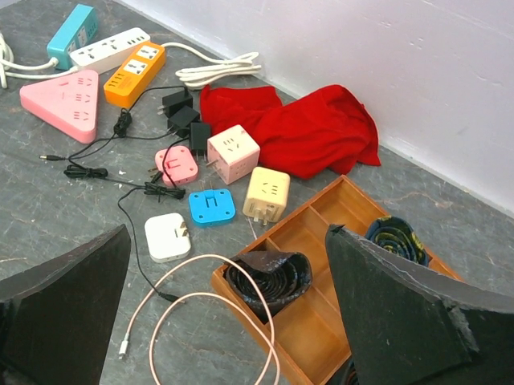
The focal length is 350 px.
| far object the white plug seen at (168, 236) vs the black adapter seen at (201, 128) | the black adapter |
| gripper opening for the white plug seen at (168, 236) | 5.6 centimeters |
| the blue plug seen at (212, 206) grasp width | 6.3 centimeters |
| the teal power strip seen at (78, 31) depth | 65.5 centimeters |
